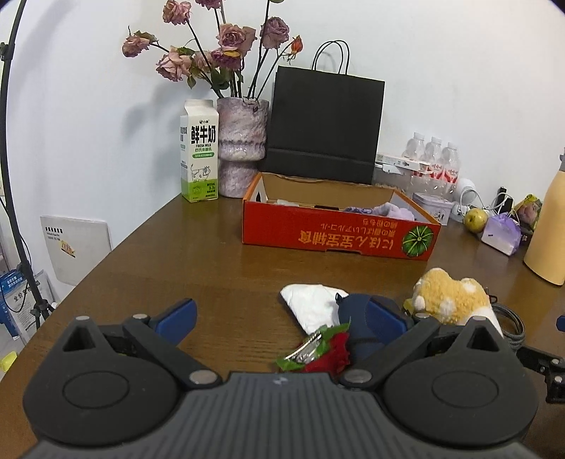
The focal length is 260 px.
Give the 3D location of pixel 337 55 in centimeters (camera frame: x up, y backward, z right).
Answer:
(47.6, -57.1, 15.1)

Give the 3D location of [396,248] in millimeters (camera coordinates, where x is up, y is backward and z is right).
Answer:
(-21, -402, 189)

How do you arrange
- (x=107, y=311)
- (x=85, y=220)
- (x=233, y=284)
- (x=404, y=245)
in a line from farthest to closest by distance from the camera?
(x=85, y=220), (x=404, y=245), (x=233, y=284), (x=107, y=311)

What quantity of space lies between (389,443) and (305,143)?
0.593 m

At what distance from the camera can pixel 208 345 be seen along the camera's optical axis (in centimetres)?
22.2

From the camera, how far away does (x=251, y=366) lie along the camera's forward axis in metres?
0.206

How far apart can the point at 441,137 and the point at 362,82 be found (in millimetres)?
329

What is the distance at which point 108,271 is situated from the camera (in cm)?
30.0

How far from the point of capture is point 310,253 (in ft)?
1.322

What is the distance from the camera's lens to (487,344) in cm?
6.7

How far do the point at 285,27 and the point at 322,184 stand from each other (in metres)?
0.360

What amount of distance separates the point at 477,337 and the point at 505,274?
494mm

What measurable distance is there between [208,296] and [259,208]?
0.497 feet

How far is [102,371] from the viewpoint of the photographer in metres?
0.051

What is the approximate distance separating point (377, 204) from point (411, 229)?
8.90 inches

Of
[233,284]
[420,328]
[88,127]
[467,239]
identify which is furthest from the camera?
[88,127]

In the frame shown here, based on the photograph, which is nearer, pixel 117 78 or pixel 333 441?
pixel 333 441

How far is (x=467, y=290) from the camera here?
0.758ft

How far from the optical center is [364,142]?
0.557 m

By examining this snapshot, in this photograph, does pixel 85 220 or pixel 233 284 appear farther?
pixel 85 220

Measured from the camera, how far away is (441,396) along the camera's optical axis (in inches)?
1.76

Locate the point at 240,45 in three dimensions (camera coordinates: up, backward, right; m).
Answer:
(0.365, -0.406, -0.077)

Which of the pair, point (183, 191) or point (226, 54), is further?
point (183, 191)
